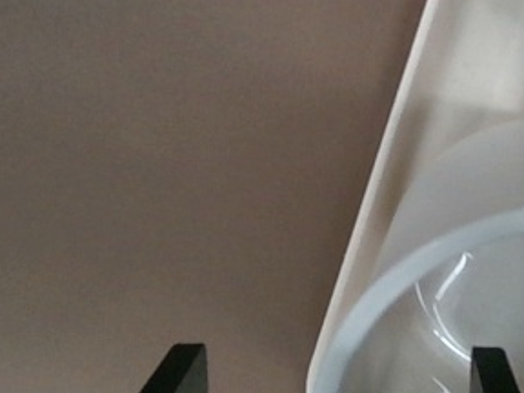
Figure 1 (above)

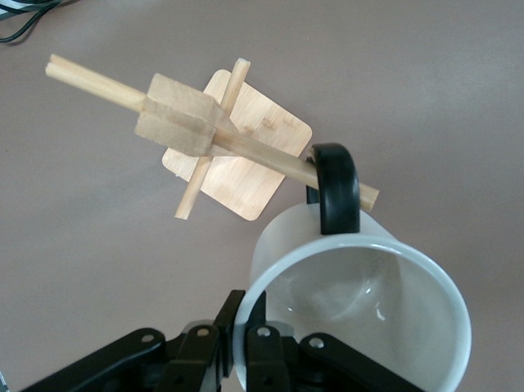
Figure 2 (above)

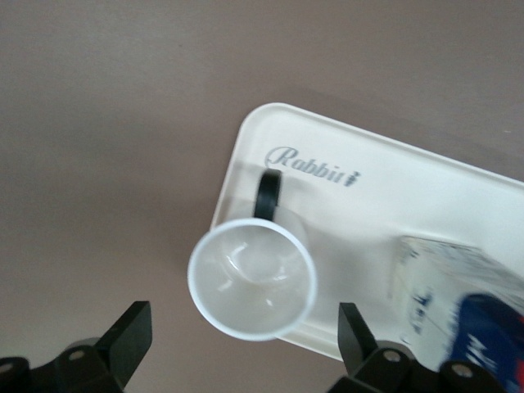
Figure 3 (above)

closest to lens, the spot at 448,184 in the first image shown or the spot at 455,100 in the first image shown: the spot at 448,184 in the first image shown
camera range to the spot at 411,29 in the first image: 18.9 centimetres
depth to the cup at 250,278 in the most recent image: 32.3 centimetres
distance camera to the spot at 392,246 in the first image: 13.5 centimetres
